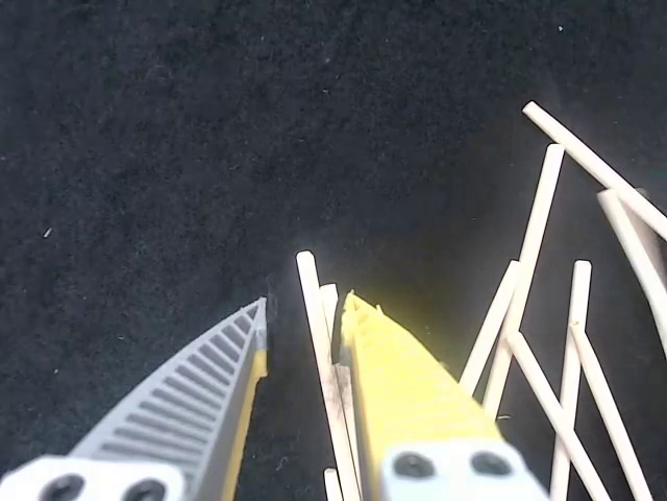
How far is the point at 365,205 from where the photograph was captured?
164 mm

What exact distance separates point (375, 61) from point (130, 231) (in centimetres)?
10.0

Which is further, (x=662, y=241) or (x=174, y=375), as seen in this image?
(x=662, y=241)

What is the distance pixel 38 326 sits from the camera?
15.0cm

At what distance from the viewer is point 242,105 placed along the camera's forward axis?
15.7 cm

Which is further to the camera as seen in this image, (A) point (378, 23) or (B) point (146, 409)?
(A) point (378, 23)

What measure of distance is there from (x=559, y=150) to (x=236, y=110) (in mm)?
116

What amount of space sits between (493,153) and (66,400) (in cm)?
16.5

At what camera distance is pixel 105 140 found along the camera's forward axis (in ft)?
0.500

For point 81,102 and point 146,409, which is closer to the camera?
point 146,409

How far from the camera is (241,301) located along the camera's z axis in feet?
0.518

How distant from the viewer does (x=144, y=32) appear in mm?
153

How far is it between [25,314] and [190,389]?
8.6 centimetres

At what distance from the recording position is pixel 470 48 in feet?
0.551

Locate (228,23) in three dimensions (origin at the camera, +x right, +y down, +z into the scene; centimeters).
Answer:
(-3.1, -7.3, 15.7)

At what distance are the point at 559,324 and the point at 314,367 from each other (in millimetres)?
91

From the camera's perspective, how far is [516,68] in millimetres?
170

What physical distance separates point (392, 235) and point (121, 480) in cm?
11.5

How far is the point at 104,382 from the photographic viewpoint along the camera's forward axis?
0.501 ft

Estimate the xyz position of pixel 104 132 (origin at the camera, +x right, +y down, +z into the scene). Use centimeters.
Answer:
(-6.9, -3.6, 15.2)

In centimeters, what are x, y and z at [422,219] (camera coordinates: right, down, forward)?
(3.5, -0.9, 16.7)
